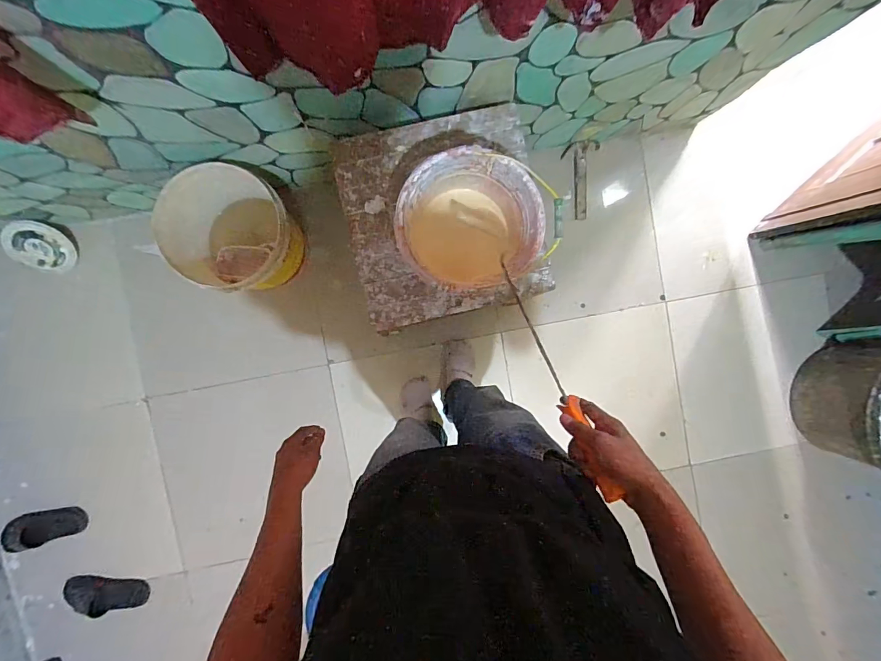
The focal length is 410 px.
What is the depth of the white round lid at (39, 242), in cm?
129.0
